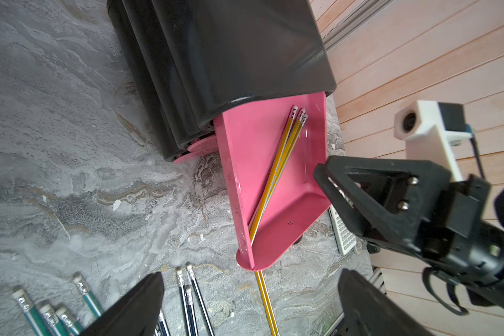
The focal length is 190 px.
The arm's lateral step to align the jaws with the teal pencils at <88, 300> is 17 cm left.
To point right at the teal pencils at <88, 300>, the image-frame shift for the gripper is down.
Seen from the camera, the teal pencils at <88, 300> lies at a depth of 20 cm.
